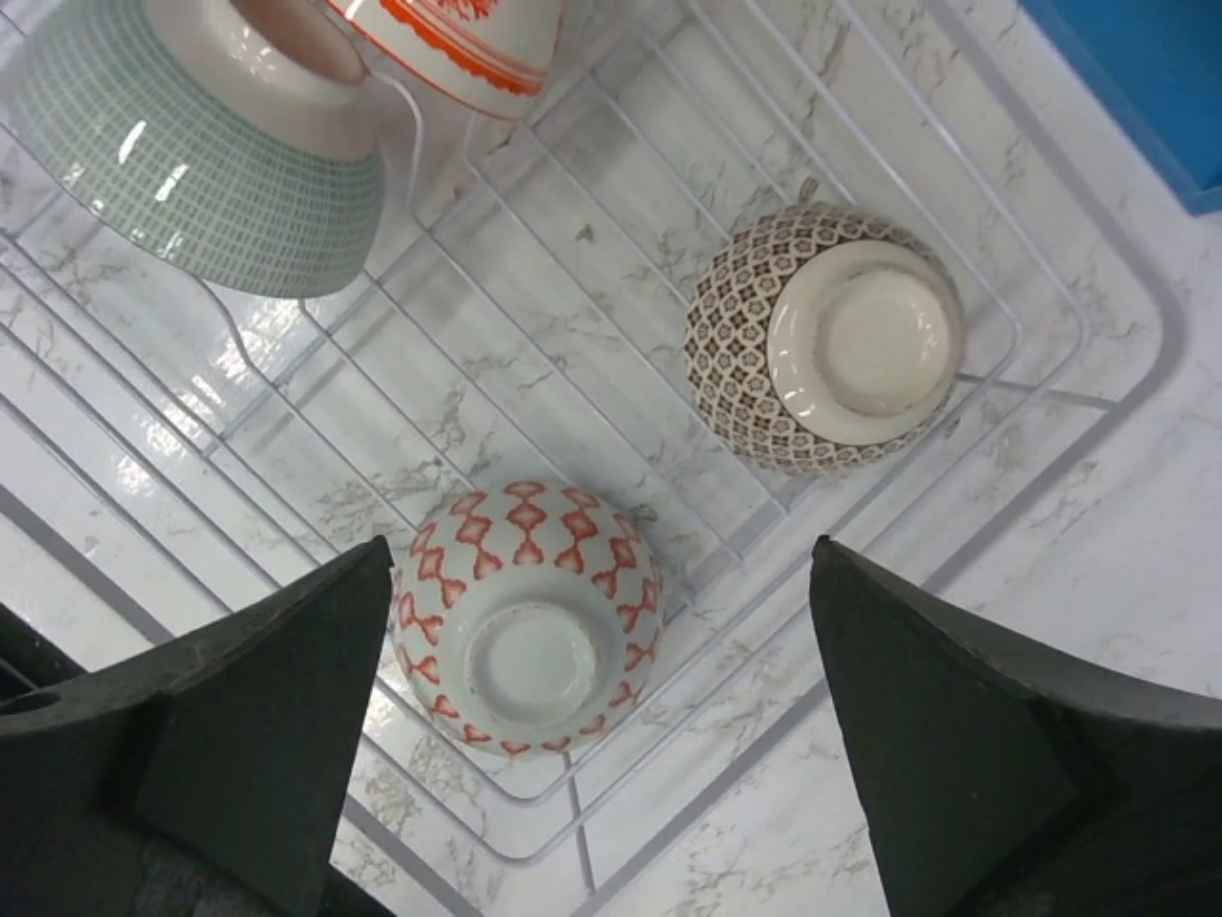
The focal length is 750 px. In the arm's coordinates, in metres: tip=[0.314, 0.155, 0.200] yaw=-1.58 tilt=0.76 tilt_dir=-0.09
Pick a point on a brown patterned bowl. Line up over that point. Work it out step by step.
Brown patterned bowl: pixel (825, 319)
Going straight down, the gripper lands at: (570, 461)
Offset right in the image ~ 0.086 m
Offset up in the image ~ 0.057 m
Image right, in the arm's axes = (cos(yaw), sin(yaw)) = (cos(-1.58), sin(-1.58)) = (-0.009, -1.000)
Image up, in the arm's axes = (-sin(yaw), cos(yaw)) = (1.000, -0.009)
Move = offset right * image right + offset up * image up = 0.086 * (-0.009, -1.000) + 0.057 * (1.000, -0.009) = (0.056, -0.087) m
New position = tip + move = (0.314, 0.155) + (0.056, -0.087) = (0.370, 0.068) m
Length of the move = sqrt(0.056**2 + (-0.087)**2) = 0.103 m
Lined up before moving (within 0.02 m)? 0.103 >= 0.02, so no
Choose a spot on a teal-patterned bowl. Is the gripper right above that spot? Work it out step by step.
Teal-patterned bowl: pixel (205, 123)
Going straight down, the gripper lands at: (570, 461)
Offset right in the image ~ -0.102 m
Offset up in the image ~ 0.107 m
Image right, in the arm's axes = (cos(yaw), sin(yaw)) = (cos(-1.58), sin(-1.58)) = (-0.009, -1.000)
Image up, in the arm's axes = (-sin(yaw), cos(yaw)) = (1.000, -0.009)
Move = offset right * image right + offset up * image up = -0.102 * (-0.009, -1.000) + 0.107 * (1.000, -0.009) = (0.108, 0.101) m
New position = tip + move = (0.314, 0.155) + (0.108, 0.101) = (0.422, 0.256) m
Length of the move = sqrt(0.108**2 + 0.101**2) = 0.148 m
Lined up (within 0.02 m)? 0.148 >= 0.02, so no
